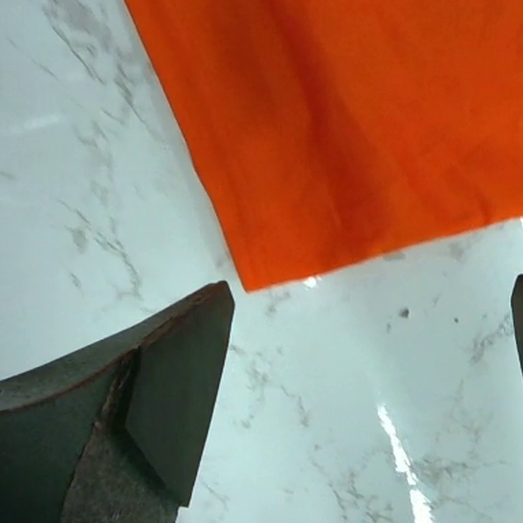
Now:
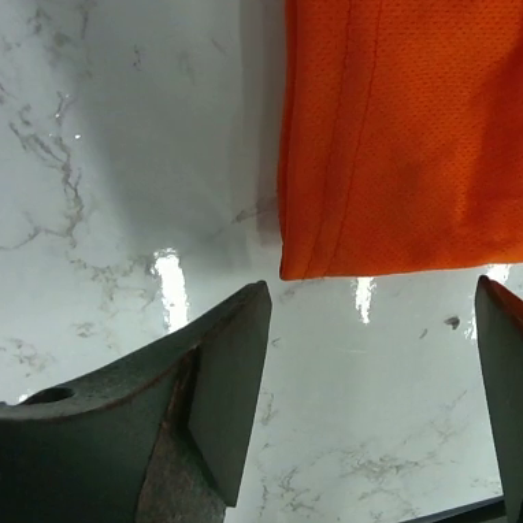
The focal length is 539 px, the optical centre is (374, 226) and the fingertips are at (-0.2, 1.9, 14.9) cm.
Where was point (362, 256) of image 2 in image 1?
[289, 265]
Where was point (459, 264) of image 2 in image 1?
[358, 259]
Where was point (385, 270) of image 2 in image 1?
[310, 273]
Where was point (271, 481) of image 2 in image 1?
[338, 486]
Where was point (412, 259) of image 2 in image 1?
[323, 262]
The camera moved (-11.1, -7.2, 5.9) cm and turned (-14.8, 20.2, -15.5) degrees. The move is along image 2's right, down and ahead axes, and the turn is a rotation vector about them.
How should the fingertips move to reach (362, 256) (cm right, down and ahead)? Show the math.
Match in image 1: (289, 265)
Lens distortion: small
With the camera's turn undone = (289, 265) rotated by (14.8, -20.2, 15.5) degrees = (82, 63)
Disparity in x = 82 - 362 = -280 px
Pixels from centre = 82 - 374 = -292 px
Depth = (focal length * move right - pixels from centre * move ahead) / disparity = (539 * (-11.1) - (-292) * 5.9) / (-280) = (-5982.9 - (-1722.8)) / (-280) = -4260.1 / (-280) = 15.2 cm
Right of the camera = (x - centre x) * depth / focal length = (362 - 374) * 15.2 / 539 = -0.3 cm
Down from the camera = (y - centre y) * depth / focal length = (256 - 226) * 15.2 / 539 = 0.8 cm
Offset = (right, down, depth) - fingertips = (-0.3, 0.8, 15.2) - (-0.2, 1.9, 14.9) = (-0.1, -1.1, 0.3) cm
Between the fingers? maybe
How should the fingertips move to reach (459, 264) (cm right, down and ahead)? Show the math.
Match in image 1: (358, 259)
Lens distortion: small
With the camera's turn undone = (358, 259) rotated by (14.8, -20.2, 15.5) degrees = (167, 82)
Disparity in x = 167 - 459 = -292 px
Pixels from centre = 167 - 374 = -207 px
Depth = (focal length * move right - pixels from centre * move ahead) / disparity = (539 * (-11.1) - (-207) * 5.9) / (-292) = (-5982.9 - (-1221.3)) / (-292) = -4761.6 / (-292) = 16.3 cm
Right of the camera = (x - centre x) * depth / focal length = (459 - 374) * 16.3 / 539 = 2.6 cm
Down from the camera = (y - centre y) * depth / focal length = (264 - 226) * 16.3 / 539 = 1.1 cm
Offset = (right, down, depth) - fingertips = (2.6, 1.1, 16.3) - (-0.2, 1.9, 14.9) = (2.8, -0.8, 1.4) cm
Between the fingers? maybe
